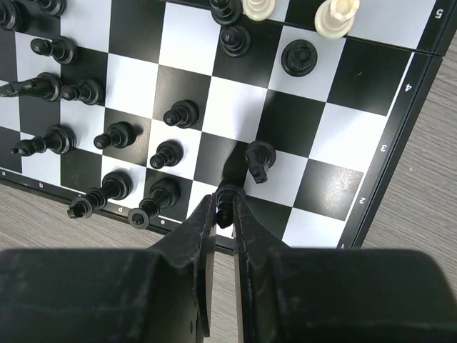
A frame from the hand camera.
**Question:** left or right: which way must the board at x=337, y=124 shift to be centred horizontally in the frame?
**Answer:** Left.

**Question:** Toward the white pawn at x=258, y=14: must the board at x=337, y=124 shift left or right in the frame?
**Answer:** Left.

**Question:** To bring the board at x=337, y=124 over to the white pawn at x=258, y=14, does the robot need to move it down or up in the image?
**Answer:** Up.

